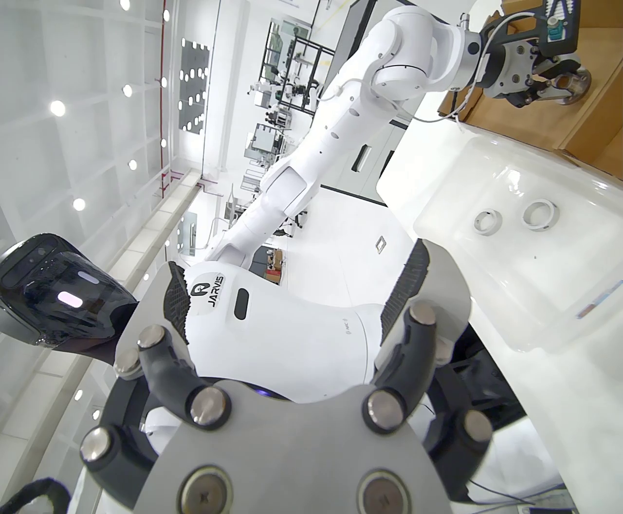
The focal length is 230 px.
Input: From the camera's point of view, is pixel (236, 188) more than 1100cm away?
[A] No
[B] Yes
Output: [A] No
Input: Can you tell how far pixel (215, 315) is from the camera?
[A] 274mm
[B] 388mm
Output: [B] 388mm
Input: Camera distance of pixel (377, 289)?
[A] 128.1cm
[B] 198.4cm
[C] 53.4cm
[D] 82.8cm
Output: [B] 198.4cm
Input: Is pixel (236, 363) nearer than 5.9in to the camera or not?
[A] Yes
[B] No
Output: [B] No
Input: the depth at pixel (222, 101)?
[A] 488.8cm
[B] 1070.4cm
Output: [A] 488.8cm
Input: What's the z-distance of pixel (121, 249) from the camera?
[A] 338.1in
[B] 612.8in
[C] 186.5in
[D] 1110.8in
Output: [C] 186.5in
